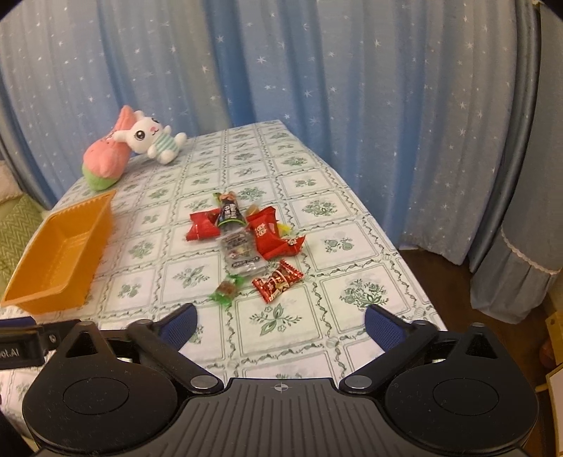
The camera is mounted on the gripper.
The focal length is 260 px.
### Give me the depth of point 250,351. Measure in cm. No need to be exact. Reply in plain English.
Looks like 25 centimetres.

### what depth is point 63,193 at
Measure in cm. No need to be exact. Reply in plain English.
Maybe 112 centimetres.

### Am I right that point 417,333 is closer to the camera than point 248,106, or not? (Y/N)
Y

### Find the distance between point 281,33 and the camera. Measure in cm. No need to be exact. Reply in plain English.
Depth: 64 centimetres.

### How far is point 276,135 from where the picture was taken (cm)? No need to be exact. Reply in plain English.
Roughly 68 centimetres.

### Give an estimate of the distance between point 281,33 and point 151,201. Measure in cm. No need to be exact. Reply in plain English.
My estimate is 65 centimetres.

### how far apart point 250,351 and point 63,193
Measure in cm. No need to be exact. Reply in plain English.
155 centimetres or so.

### From where this photo was taken, how far away is point 151,201 (cm)? No need to be exact. Reply in plain English.
Roughly 51 centimetres.

